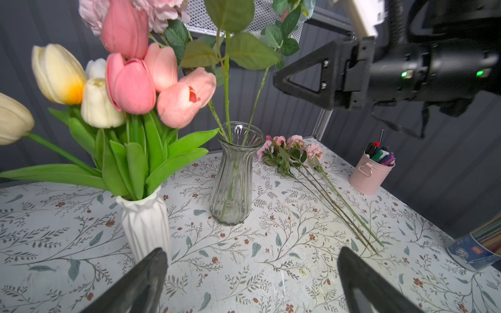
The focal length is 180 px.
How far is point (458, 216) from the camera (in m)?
0.546
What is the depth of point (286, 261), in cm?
37.6
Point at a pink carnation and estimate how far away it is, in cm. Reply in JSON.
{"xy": [314, 150], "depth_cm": 69.7}
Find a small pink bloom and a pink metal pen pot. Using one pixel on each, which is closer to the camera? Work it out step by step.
Small pink bloom: at (129, 82), depth ≈ 13.9 cm
Pink metal pen pot: at (369, 174), depth ≈ 57.0 cm
Comparison: 13.9 < 57.0
Answer: small pink bloom
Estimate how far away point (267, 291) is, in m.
0.327
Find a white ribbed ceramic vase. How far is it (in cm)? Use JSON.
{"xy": [145, 215], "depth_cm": 23.4}
